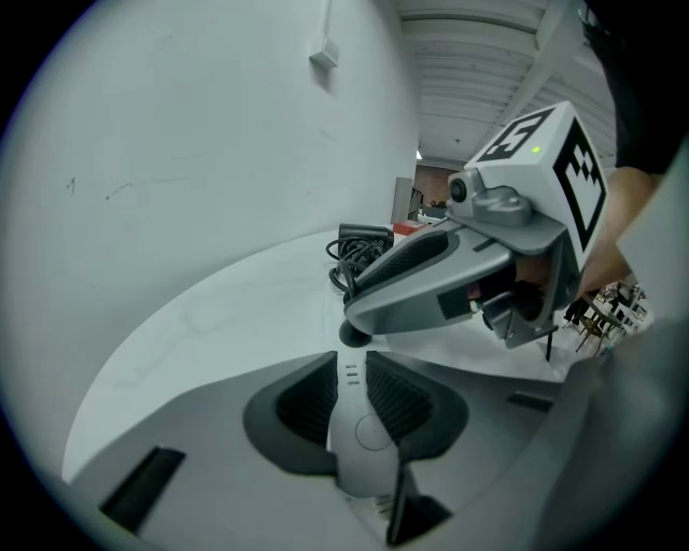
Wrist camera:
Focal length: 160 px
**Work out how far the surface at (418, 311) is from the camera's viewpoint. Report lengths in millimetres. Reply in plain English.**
The surface at (418, 311) has a depth from the camera of 81 millimetres.

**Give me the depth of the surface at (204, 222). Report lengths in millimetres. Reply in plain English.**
The distance between the lens and the surface at (204, 222) is 233 millimetres.

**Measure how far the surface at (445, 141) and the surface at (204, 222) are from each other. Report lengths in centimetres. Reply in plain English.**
Between the surface at (445, 141) and the surface at (204, 222), the distance is 526.0 centimetres.

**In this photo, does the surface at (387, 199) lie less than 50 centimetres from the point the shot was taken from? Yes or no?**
no

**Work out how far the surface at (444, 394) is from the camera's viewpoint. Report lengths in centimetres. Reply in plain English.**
The distance from the camera to the surface at (444, 394) is 5.6 centimetres.

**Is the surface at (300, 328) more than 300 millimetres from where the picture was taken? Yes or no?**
no

